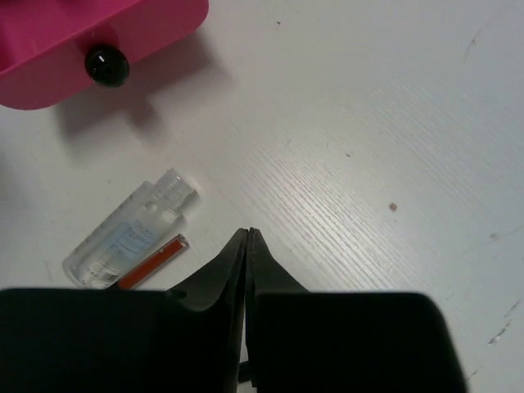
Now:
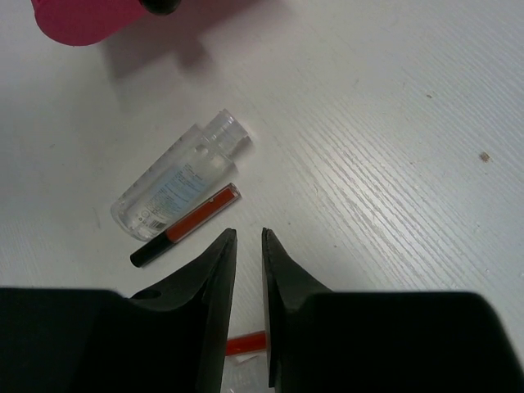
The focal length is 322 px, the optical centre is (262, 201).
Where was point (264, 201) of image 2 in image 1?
[211, 249]
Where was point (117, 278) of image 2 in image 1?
hidden
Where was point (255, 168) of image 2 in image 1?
[201, 219]
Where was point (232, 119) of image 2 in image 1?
[179, 177]
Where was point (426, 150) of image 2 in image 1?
[348, 201]
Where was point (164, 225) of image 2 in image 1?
[116, 276]
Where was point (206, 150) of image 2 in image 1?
[155, 206]
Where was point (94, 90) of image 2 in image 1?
[46, 145]
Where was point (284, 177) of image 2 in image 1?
[228, 227]
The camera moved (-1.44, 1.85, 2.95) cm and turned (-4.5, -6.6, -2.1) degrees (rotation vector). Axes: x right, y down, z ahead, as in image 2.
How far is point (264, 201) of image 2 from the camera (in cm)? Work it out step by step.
In image 1: (211, 249)
Lens distortion: small
Corrected for the turn = (211, 249) rotated by (4.5, 6.6, 2.1) degrees = (248, 222)
Disparity in y = 222 - 201 = 21 px
Pixels from centre = 222 - 201 = 21 px
Depth = (focal length * move down - pixels from centre * move ahead) / disparity = (322 * 1.85 - 21 * 2.95) / 21 = (595.7 - 61.95) / 21 = 533.75 / 21 = 25.4 cm
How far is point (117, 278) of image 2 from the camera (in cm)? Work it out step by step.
In image 1: hidden, so can't triangulate
Depth by eye ≈ 27.2 cm
